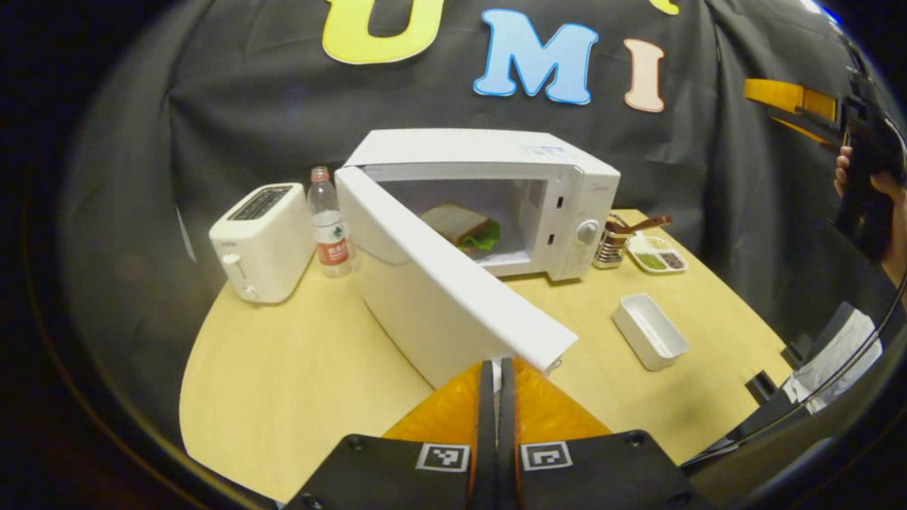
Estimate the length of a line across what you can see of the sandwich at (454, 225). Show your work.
Physical span ≈ 17.0 cm
Edge pixels: (425, 213), (496, 242)
Apparent span = √((496 - 425)² + (242 - 213)²) = 77 px
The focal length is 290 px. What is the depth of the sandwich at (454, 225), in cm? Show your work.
Distance = focal length × physical span / apparent span = 290 × 17.0 / 77 = 64.0 cm
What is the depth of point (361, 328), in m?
0.430
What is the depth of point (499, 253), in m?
0.596
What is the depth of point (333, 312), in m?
0.448
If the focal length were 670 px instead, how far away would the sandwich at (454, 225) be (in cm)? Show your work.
Distance = focal length × physical span / apparent span = 670 × 17.0 / 77 = 147.9 cm
